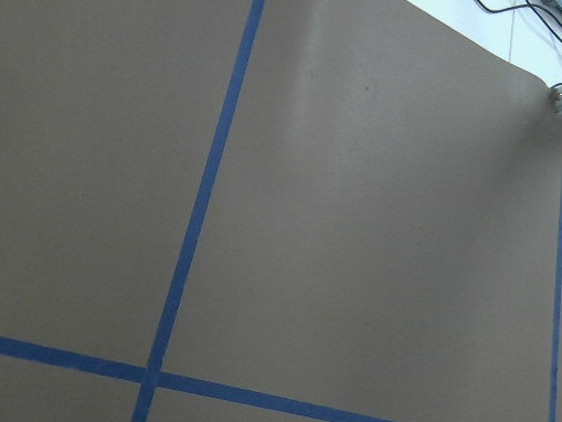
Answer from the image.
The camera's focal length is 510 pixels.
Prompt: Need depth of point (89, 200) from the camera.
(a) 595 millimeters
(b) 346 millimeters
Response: b

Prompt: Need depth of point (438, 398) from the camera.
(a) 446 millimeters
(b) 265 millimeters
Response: a

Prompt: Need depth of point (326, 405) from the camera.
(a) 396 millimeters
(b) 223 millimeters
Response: a

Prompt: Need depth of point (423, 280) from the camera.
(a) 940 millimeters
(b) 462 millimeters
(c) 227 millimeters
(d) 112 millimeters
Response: b

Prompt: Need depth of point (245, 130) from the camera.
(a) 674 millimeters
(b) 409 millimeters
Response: b

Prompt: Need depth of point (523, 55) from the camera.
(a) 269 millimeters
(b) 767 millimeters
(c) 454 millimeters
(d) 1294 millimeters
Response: b

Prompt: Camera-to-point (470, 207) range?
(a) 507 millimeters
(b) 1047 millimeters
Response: a

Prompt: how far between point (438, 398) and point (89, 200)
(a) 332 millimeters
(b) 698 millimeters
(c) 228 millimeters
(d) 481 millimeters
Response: a

